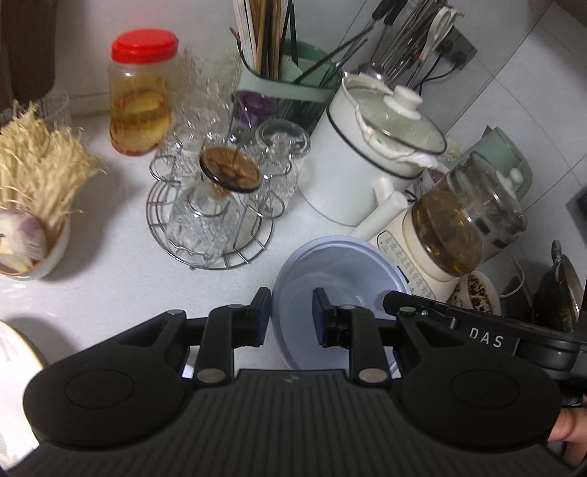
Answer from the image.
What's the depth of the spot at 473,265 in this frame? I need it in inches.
14.3 in.
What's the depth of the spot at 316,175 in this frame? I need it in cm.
39.1 cm.
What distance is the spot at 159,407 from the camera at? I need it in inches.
1.8 in.
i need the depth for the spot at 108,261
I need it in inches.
10.1 in.
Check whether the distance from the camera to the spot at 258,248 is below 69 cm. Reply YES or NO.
YES.
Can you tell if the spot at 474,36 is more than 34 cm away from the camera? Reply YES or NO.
YES.
